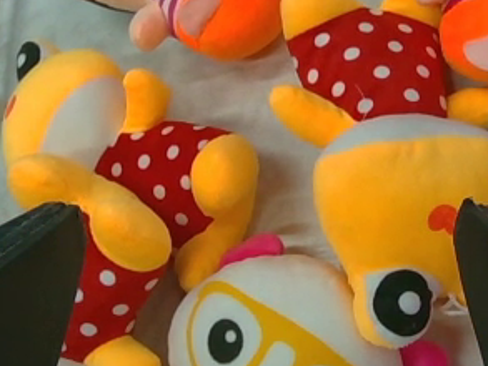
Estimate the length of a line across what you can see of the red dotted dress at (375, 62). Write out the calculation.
Physical size ~ 7.9 cm
Edge pixels: (296, 66), (441, 60)
Size in pixels = sqrt((441 - 296)**2 + (66 - 60)**2) = 145 px
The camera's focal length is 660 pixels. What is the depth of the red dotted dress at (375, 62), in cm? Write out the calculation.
Depth = focal length * physical size / size in pixels = 660 * 7.9 / 145 = 36.0 cm
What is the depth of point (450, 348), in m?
0.343
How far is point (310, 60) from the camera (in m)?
0.357
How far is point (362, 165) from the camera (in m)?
0.294
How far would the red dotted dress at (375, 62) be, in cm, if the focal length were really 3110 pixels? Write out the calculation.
Depth = focal length * physical size / size in pixels = 3110 * 7.9 / 145 = 169.4 cm
